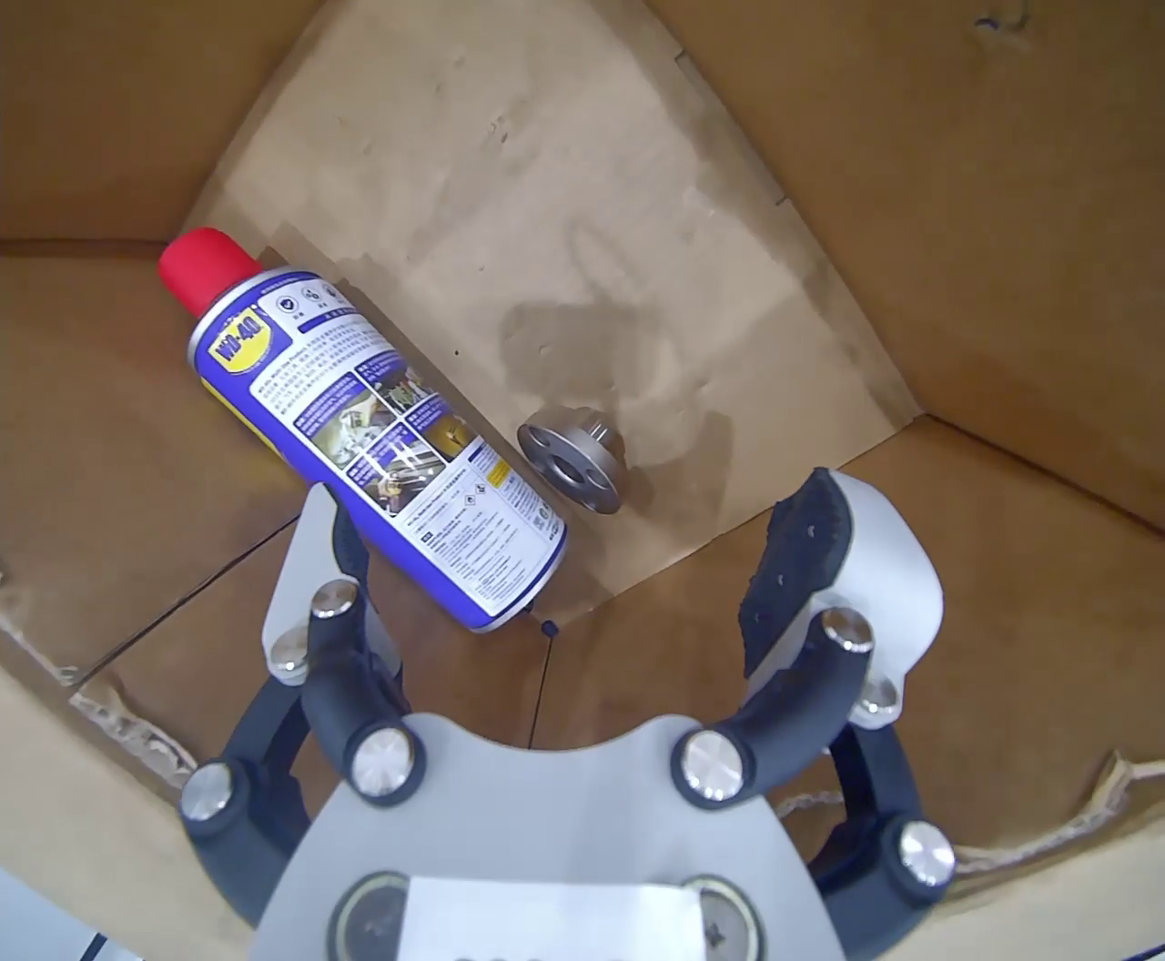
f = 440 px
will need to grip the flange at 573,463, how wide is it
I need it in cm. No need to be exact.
5 cm.
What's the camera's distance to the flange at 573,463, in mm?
178 mm.
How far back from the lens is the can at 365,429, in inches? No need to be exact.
6 in.
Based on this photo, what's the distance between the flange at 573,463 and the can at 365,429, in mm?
79 mm.
